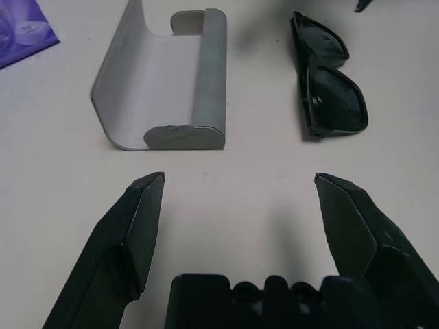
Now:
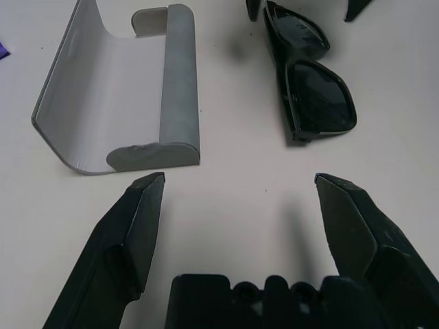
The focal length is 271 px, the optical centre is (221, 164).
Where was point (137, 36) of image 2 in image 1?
[174, 35]
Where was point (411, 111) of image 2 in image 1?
[419, 118]
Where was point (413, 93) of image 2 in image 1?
[423, 103]
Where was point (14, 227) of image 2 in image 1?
[60, 187]
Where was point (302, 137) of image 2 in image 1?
[316, 132]
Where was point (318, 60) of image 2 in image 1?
[337, 68]
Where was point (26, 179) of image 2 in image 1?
[71, 149]
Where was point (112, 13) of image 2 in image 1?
[153, 13]
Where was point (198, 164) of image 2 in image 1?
[222, 149]
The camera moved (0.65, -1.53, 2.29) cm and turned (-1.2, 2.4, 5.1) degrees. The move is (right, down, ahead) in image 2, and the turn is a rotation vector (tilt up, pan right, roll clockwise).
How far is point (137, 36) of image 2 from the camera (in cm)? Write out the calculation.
Same point in image 1: (174, 35)
Lens distortion: small
Corrected for the turn = (174, 35) rotated by (1.2, -2.4, -5.1) degrees = (150, 32)
Shift in x = 150 - 137 = 13 px
Pixels from centre = 150 - 221 = -71 px
Depth = (focal length × move right - pixels from centre × move ahead) / shift = (271 × 0.65 - (-71) × 2.29) / 13 = (176.15 - (-162.59)) / 13 = 338.74 / 13 = 26.1 cm
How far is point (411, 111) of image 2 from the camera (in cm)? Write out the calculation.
Same point in image 1: (419, 118)
Lens distortion: small
Corrected for the turn = (419, 118) rotated by (1.2, -2.4, -5.1) degrees = (398, 97)
Shift in y = 97 - 111 = -14 px
Pixels from centre = 97 - 164 = -67 px
Depth = (focal length × move down - pixels from centre × move ahead) / shift = (271 × (-1.53) - (-67) × 2.29) / (-14) = (-414.63 - (-153.43)) / (-14) = -261.2 / (-14) = 18.7 cm
